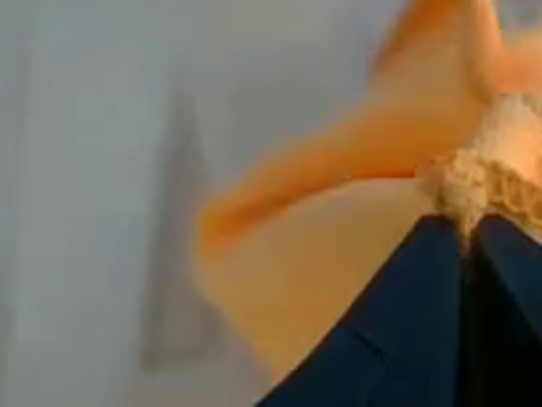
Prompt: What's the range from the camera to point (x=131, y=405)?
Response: 296mm or so.

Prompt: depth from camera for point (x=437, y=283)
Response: Depth: 84mm.

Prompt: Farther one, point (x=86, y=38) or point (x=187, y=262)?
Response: Point (x=86, y=38).

